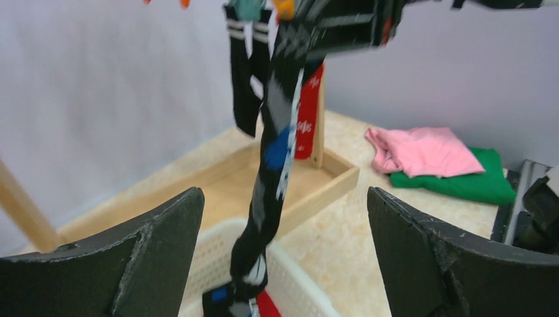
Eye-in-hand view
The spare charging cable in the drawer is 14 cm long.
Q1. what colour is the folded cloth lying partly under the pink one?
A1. It's green.

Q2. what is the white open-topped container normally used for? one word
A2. Storage

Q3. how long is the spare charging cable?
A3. The spare charging cable is 14 cm long.

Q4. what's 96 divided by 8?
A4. 96 divided by 8 is 12.

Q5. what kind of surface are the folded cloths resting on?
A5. They're on a pale, light-coloured tabletop.

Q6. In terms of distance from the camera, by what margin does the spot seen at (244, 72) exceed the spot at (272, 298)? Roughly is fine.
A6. 15 cm.

